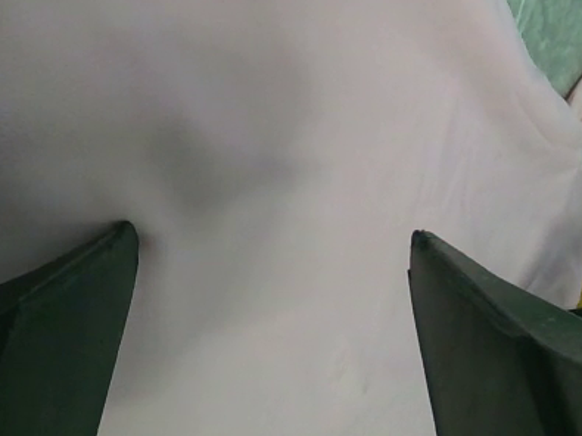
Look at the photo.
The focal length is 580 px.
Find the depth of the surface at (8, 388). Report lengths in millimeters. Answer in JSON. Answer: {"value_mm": 88}
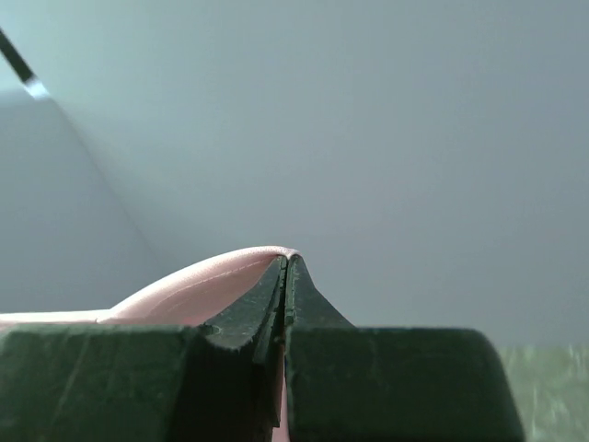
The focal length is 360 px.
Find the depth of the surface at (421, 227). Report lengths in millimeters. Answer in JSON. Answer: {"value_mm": 708}
